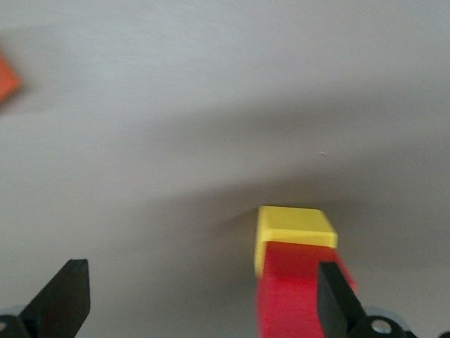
The sideways and vertical offset from the gripper's axis to the red block at (297,304) is 50 millimetres to the right and 47 millimetres down.
To grasp the yellow block at (293,229), the jaws have to slide right.
The approach depth from the fingertips to the yellow block at (293,229) is about 112 millimetres.
Projected onto the approach axis, the distance from the fingertips to the red block at (297,304) comes to 54 millimetres.
